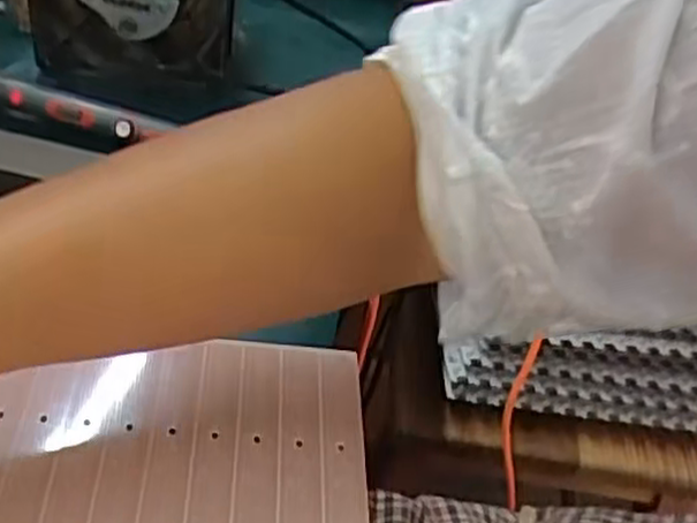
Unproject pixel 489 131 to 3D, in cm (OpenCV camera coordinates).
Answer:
(4.2, -3.9, 27.3)

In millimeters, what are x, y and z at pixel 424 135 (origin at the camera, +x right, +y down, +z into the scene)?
(23, -39, 283)

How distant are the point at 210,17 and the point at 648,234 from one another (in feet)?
1.239

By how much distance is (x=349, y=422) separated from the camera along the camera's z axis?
1.146ft

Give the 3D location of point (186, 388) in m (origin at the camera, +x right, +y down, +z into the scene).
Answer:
(-0.068, 0.054, 0.341)

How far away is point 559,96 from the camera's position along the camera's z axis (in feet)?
0.854

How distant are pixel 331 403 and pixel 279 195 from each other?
11.7 cm

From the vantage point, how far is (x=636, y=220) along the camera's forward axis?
27.2 cm

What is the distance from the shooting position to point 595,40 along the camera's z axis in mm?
255

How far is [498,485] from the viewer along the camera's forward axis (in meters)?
0.686

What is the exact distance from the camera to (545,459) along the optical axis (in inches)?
25.65

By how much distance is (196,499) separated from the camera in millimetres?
305

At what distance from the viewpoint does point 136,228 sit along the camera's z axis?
26.1 cm

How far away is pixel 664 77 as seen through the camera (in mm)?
246

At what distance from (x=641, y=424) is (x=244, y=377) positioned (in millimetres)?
427

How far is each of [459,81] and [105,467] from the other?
0.619ft
